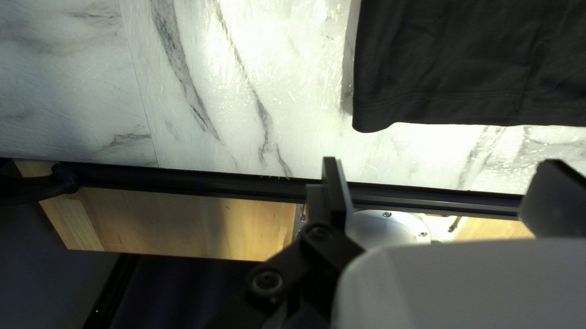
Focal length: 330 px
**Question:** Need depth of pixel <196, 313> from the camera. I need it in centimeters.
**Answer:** It's roughly 60.8 cm from the lens.

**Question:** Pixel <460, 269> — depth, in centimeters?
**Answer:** About 7.6 cm.

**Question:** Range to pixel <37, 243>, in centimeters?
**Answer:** The depth is 42.0 cm.

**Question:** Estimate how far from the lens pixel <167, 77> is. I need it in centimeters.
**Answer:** 25.9 cm or so.

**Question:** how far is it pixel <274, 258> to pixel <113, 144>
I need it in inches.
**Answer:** I get 10.2 in.

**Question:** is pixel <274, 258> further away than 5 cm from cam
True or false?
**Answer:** true

